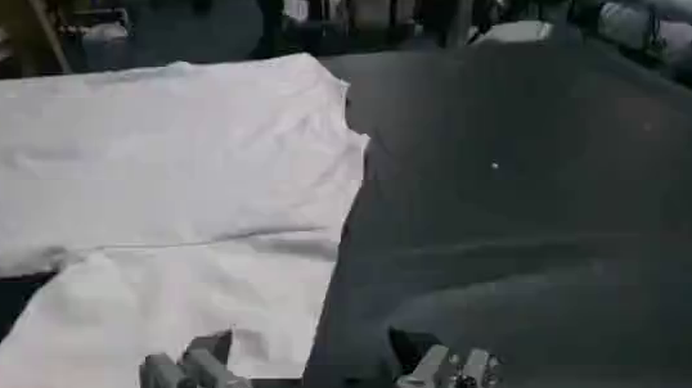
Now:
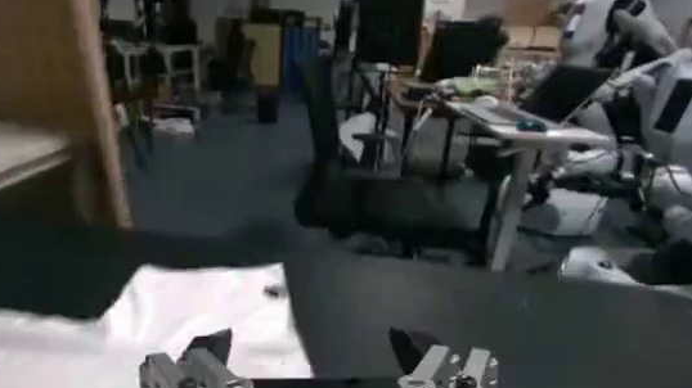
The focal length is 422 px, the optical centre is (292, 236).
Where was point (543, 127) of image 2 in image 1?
out of view
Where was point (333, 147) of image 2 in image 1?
[279, 6]
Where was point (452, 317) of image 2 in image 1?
[402, 82]
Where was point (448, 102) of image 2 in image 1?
out of view
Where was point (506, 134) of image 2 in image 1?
out of view
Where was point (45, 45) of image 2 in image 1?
out of view
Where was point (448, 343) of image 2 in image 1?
on the gripper
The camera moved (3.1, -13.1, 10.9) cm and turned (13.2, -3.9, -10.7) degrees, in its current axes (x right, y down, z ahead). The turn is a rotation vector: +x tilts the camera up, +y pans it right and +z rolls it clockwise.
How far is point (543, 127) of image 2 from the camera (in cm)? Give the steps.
Same point in image 1: out of view, so can't triangulate
Depth ≈ 135.0 cm
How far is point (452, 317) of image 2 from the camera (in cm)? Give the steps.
Same point in image 1: (402, 82)
Lens distortion: small
With the camera's turn undone = (402, 82) rotated by (-13.2, 3.9, 10.7) degrees = (444, 207)
Disparity in y = 207 - 317 = -110 px
Pixels from centre = 207 - 236 = -29 px
Depth = (focal length × move down - pixels from centre × move ahead) / disparity = (422 × (-13.1) - (-29) × 10.9) / (-110) = (-5528.2 - (-316.1)) / (-110) = -5212.1 / (-110) = 47.4 cm
